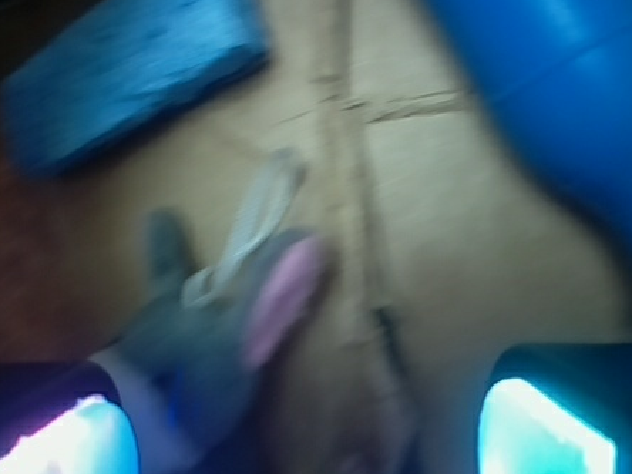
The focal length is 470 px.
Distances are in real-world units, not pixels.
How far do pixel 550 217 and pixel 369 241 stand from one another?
40mm

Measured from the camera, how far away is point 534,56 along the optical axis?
0.268 ft

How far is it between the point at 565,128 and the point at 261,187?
6.7cm

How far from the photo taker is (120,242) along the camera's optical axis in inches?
4.96

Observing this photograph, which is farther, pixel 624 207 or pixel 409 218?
pixel 409 218

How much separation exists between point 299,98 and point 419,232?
1.68 inches

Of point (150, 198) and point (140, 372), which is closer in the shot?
point (140, 372)

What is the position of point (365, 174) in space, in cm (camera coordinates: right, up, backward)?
(1.2, 1.5, -11.1)

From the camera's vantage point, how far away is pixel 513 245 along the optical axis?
4.25 inches

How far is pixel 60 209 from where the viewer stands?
0.418 ft

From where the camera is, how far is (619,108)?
7.8 centimetres

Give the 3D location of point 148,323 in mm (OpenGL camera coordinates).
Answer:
(-33, -17, -92)

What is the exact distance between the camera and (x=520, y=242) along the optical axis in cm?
10.8

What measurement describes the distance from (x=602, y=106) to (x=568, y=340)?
5.4cm

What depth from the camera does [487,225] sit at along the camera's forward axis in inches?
4.27

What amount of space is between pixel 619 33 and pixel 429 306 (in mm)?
66

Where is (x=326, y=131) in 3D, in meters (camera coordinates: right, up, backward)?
(0.003, 0.025, -0.111)

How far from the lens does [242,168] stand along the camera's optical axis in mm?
117

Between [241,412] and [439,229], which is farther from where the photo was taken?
[439,229]

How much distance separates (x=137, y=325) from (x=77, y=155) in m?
0.047

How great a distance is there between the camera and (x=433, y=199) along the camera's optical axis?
11.0 cm
